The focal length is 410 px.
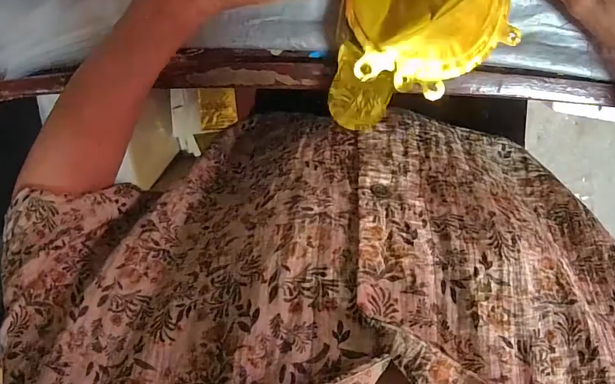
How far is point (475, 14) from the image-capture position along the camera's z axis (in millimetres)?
242

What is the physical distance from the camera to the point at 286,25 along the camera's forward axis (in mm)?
289

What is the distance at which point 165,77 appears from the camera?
0.313 metres

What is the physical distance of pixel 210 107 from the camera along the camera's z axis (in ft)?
3.206

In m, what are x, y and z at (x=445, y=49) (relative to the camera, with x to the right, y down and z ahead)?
(0.092, -0.096, 0.252)

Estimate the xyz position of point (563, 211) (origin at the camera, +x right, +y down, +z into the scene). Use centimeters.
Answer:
(19.6, 1.9, 26.9)

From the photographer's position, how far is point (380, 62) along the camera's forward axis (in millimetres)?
252

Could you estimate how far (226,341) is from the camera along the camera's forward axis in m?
0.188

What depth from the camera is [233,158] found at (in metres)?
0.347

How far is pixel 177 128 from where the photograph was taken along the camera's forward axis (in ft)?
3.367

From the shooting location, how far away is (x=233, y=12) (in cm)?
29.5

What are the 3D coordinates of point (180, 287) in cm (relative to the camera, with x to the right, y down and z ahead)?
(-7.4, 5.5, 22.2)
